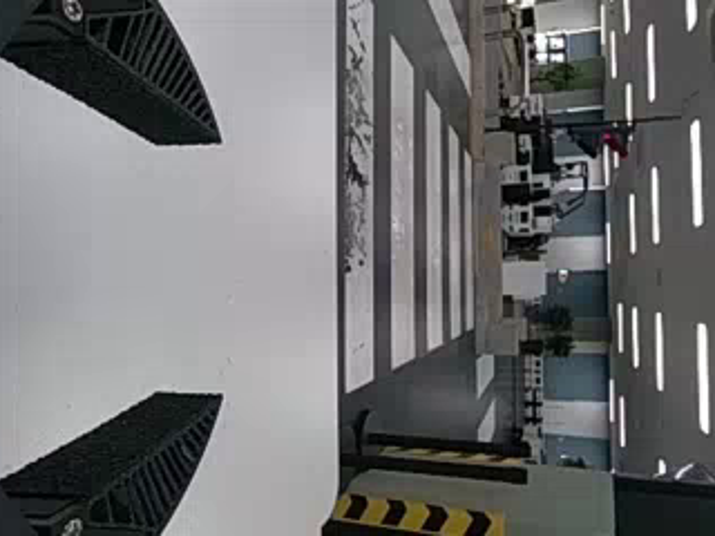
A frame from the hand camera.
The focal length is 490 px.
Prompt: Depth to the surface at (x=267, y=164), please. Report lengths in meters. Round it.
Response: 0.48 meters

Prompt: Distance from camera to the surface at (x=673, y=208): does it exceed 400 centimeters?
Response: yes

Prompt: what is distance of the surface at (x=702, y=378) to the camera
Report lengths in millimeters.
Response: 5307 millimeters

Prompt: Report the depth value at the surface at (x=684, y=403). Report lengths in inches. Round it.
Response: 240 inches

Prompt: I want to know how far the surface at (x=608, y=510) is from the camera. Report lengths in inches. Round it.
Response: 83 inches

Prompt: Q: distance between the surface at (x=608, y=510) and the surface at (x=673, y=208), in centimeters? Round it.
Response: 586 centimeters

